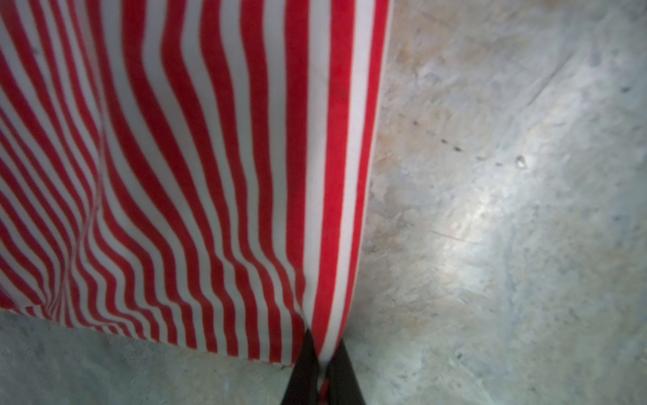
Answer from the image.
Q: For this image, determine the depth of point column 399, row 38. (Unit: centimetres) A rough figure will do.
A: 6
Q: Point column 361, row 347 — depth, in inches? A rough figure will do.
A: 4
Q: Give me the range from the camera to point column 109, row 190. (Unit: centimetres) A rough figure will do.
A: 8
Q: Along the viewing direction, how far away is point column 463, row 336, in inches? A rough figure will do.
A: 3
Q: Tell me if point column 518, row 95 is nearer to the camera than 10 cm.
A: Yes.
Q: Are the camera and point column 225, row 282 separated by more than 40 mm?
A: Yes.
